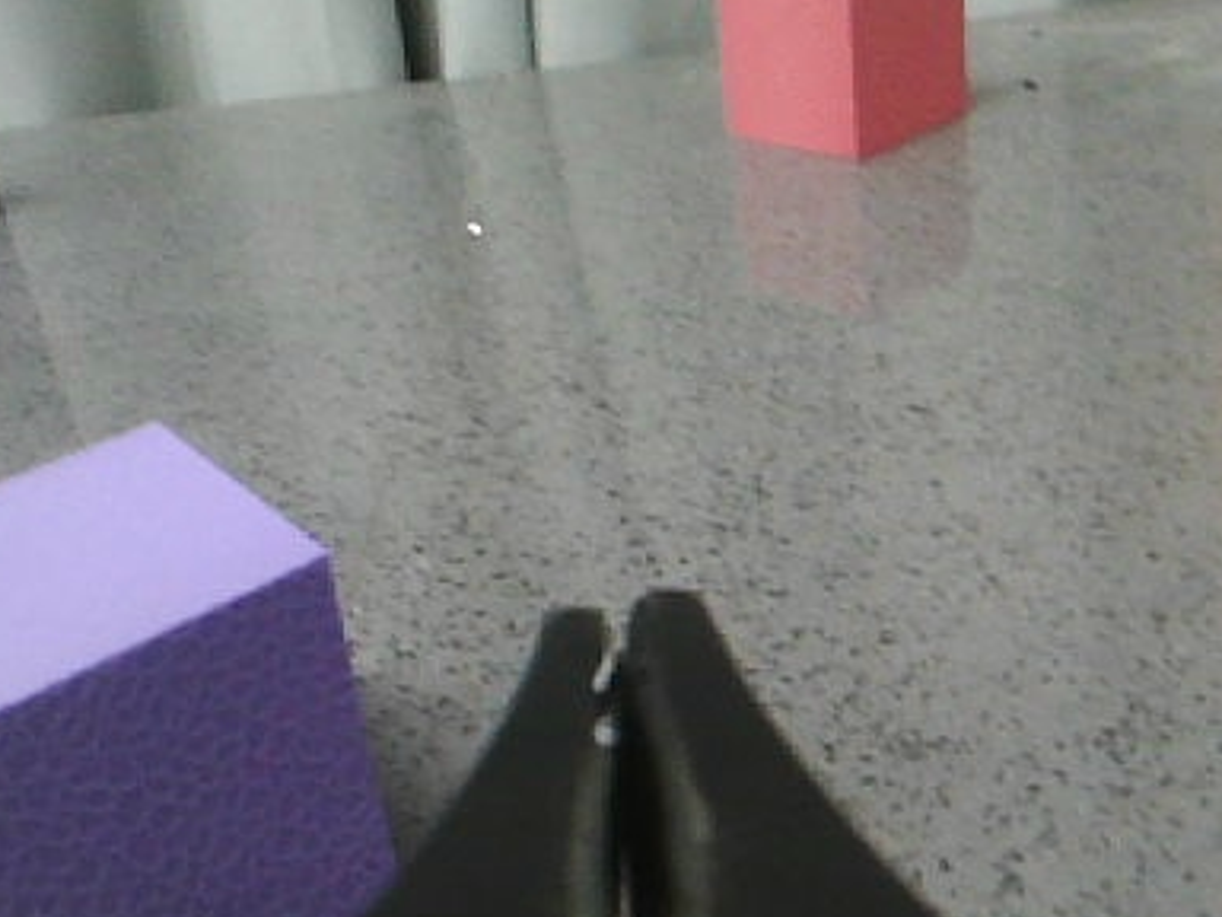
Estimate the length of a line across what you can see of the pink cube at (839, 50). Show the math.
Real size ≈ 8.2 cm
Edges: (724, 56), (962, 44)
Apparent size = sqrt((962 - 724)^2 + (56 - 44)^2) = 238 px
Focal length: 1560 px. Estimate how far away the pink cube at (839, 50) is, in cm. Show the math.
Distance from the camera = focal length * real size / apparent size = 1560 * 8.2 / 238 = 53.7 cm
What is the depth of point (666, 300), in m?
0.435
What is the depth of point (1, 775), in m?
0.190
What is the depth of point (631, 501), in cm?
33.6
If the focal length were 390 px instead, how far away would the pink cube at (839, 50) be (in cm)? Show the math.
Distance from the camera = focal length * real size / apparent size = 390 * 8.2 / 238 = 13.4 cm
